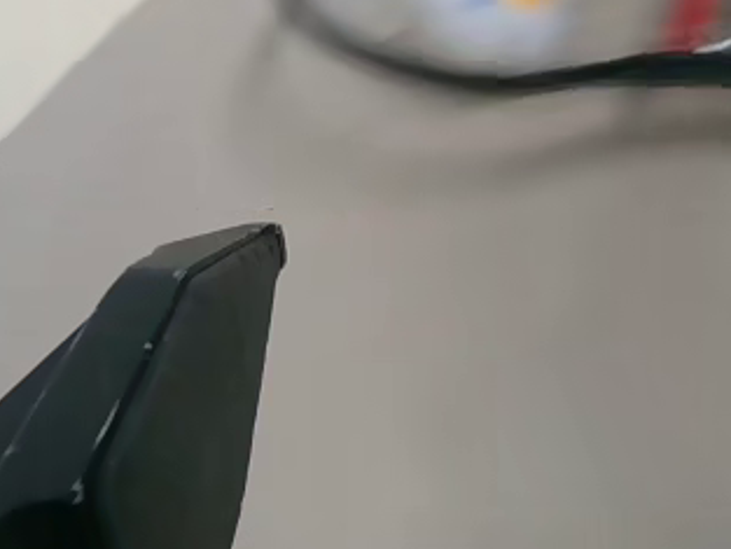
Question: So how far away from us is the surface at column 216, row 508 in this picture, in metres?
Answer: 0.08 metres.

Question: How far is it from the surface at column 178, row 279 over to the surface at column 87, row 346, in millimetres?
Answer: 10 millimetres.

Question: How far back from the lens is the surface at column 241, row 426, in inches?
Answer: 4 inches.

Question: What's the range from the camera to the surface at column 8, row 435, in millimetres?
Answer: 68 millimetres.

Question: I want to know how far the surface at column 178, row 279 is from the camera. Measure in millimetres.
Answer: 80 millimetres.

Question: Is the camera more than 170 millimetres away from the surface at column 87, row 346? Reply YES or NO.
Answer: NO.

